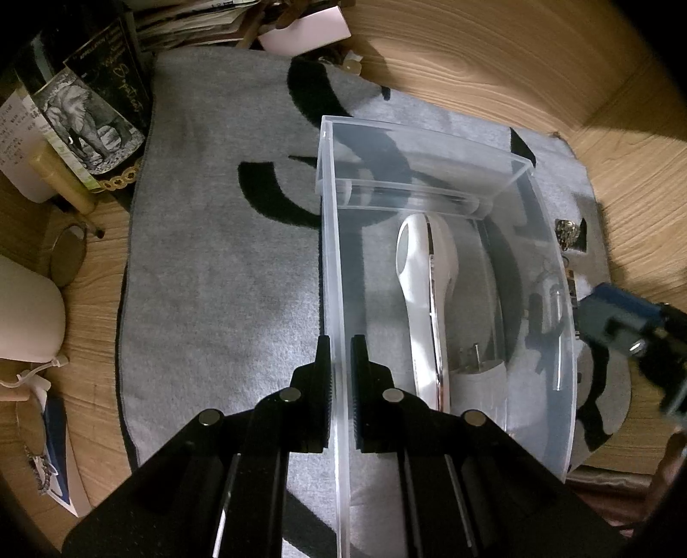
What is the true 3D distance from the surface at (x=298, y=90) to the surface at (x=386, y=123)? Looks like 3.2 inches.
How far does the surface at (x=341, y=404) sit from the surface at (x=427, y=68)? It's about 13.1 inches.
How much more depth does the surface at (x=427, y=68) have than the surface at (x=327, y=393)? Just about 5.5 inches.
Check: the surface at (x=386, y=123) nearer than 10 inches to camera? yes
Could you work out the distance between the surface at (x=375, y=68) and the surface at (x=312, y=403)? About 12.4 inches.
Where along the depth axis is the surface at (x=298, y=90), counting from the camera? 6.2 inches or so.
